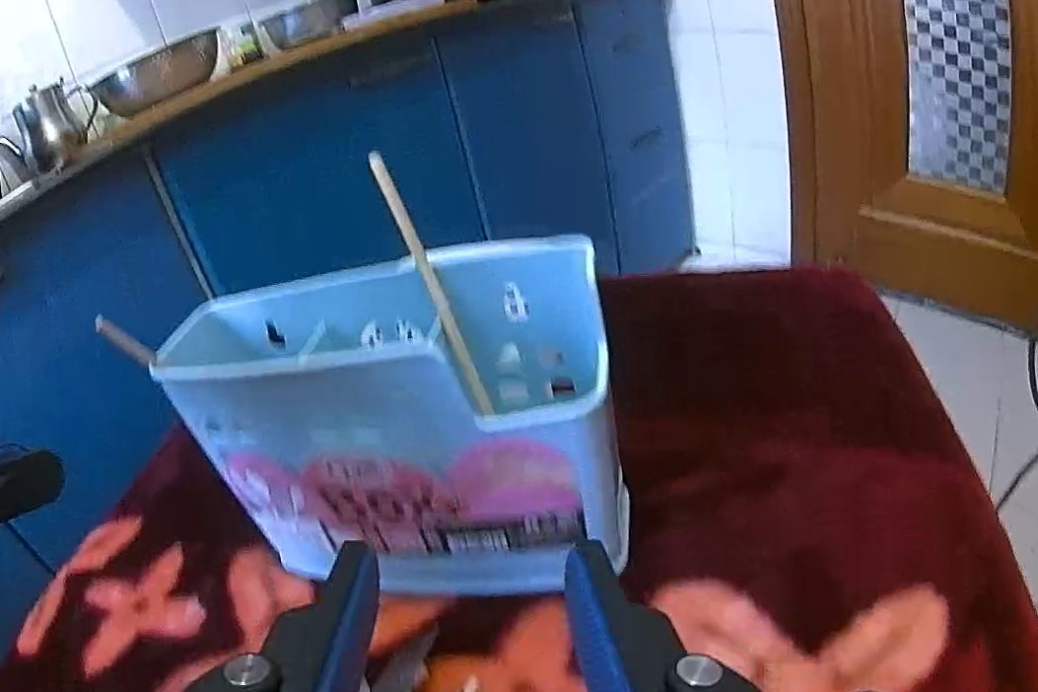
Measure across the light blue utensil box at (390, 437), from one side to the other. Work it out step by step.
Actual size ≈ 15.7 cm
Edge pixels: (365, 268), (413, 593)
Size in the image = √((413 − 365)² + (593 − 268)²) = 329 px
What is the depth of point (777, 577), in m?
0.241
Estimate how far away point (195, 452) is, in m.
0.440
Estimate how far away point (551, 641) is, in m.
0.245
